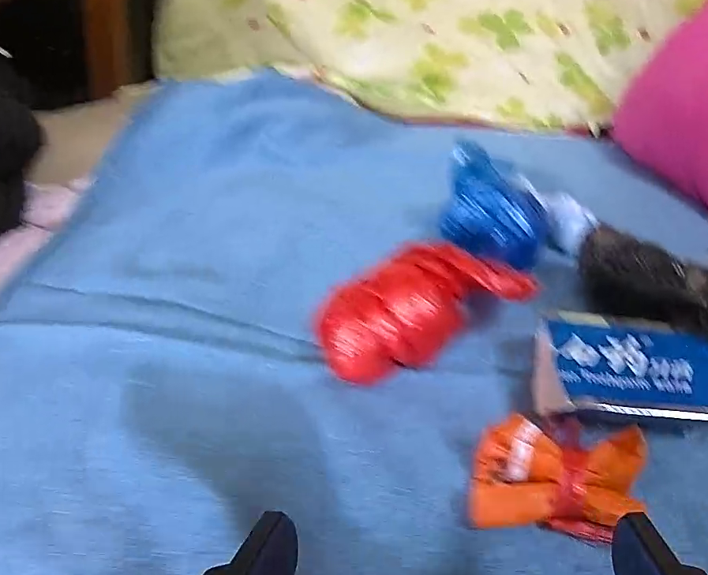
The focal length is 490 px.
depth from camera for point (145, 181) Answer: I'd estimate 52 centimetres.
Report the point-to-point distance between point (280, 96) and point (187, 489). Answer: Roughly 52 centimetres.
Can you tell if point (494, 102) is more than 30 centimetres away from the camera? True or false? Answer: true
